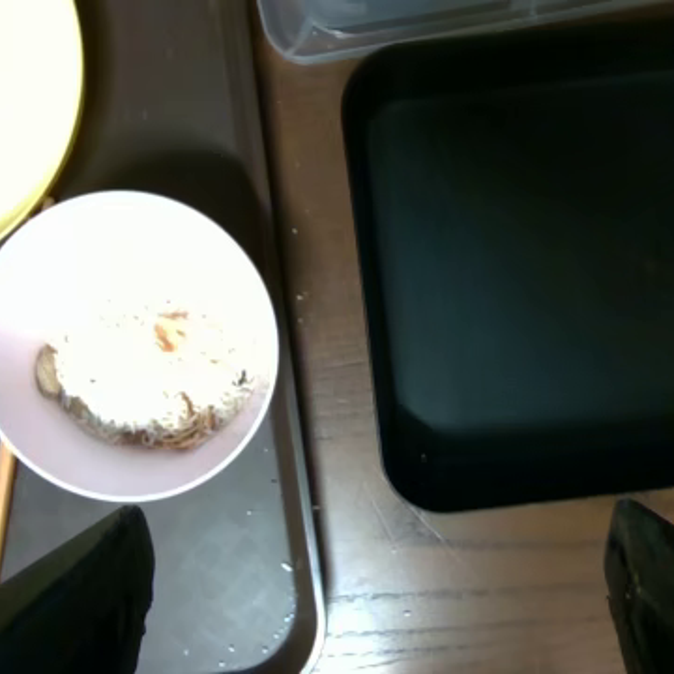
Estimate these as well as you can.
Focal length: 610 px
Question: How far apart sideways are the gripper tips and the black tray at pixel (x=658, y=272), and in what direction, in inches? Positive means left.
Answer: -5.2

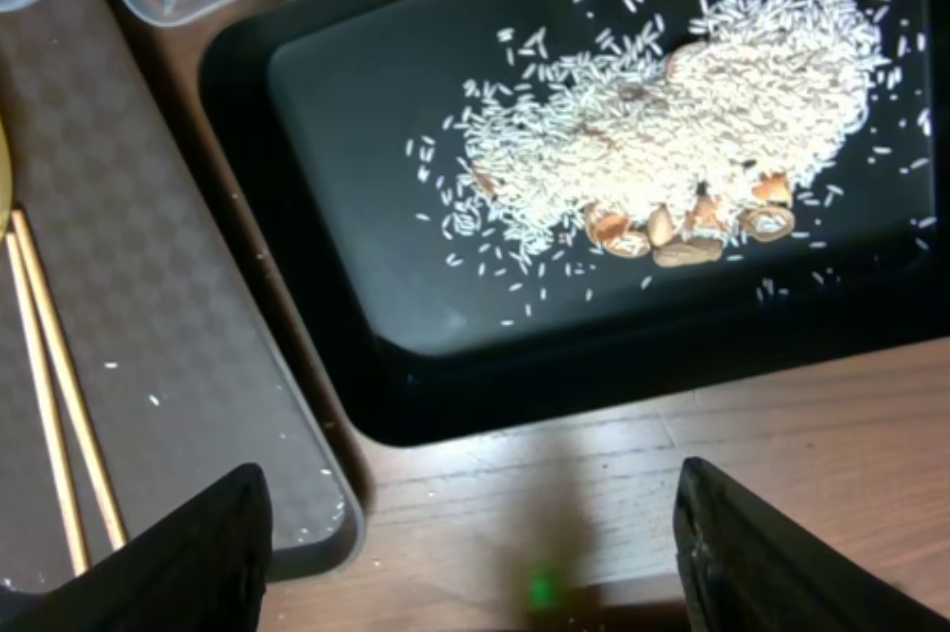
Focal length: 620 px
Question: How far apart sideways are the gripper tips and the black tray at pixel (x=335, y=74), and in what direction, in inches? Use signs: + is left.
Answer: 2.1

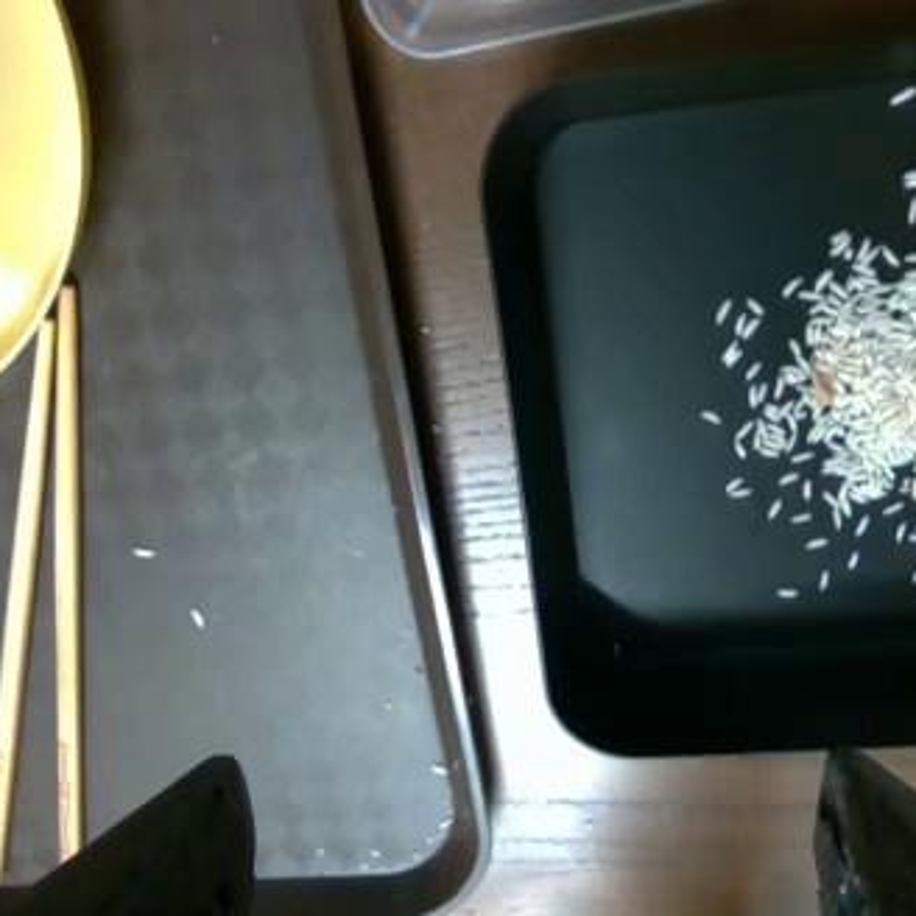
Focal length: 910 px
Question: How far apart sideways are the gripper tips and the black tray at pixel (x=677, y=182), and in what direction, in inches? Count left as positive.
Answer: -1.7

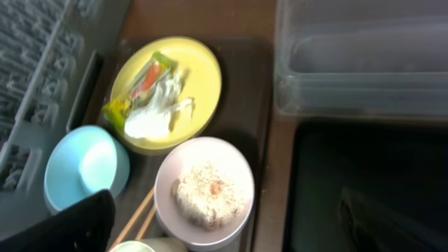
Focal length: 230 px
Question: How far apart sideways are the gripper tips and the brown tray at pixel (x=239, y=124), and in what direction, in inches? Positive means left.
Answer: -0.9

